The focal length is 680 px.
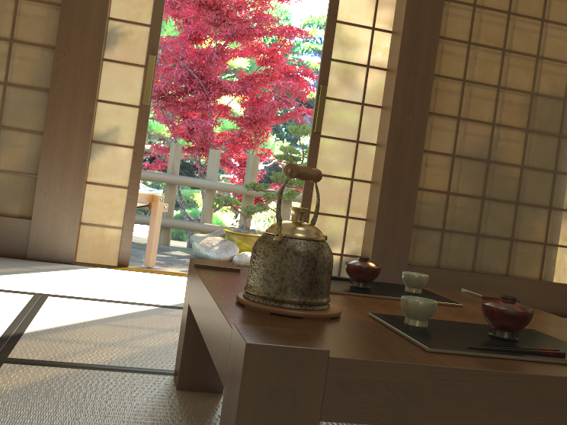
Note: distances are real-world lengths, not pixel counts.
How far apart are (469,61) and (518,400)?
12.1ft

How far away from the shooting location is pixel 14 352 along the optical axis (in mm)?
1997

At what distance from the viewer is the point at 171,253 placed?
20.1ft

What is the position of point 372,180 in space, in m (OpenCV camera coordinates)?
(0.58, -0.21, 4.43)

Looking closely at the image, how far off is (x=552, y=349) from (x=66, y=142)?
125 inches

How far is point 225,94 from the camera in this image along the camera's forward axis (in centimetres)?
751

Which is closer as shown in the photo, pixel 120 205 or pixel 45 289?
pixel 45 289

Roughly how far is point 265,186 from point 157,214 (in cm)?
164

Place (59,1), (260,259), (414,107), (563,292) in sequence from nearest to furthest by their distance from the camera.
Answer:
(260,259)
(59,1)
(414,107)
(563,292)

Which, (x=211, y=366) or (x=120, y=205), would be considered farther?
(x=120, y=205)

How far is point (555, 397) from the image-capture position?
3.66 feet

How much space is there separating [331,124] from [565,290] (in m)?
1.98

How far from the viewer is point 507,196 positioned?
4.57 metres

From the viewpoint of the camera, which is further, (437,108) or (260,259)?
(437,108)

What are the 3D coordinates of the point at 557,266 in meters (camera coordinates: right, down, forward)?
(1.89, 0.37, 4.68)

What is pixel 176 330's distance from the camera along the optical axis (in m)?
2.57

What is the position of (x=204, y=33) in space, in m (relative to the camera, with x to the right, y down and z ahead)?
(-0.88, -2.00, 7.50)

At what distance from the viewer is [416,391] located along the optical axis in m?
1.06

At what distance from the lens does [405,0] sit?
4.25 meters

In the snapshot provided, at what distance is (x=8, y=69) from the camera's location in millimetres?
3829

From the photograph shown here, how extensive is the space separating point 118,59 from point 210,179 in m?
2.81

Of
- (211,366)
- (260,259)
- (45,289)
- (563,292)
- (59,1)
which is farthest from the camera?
(563,292)

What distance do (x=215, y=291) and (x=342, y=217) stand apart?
2993 mm
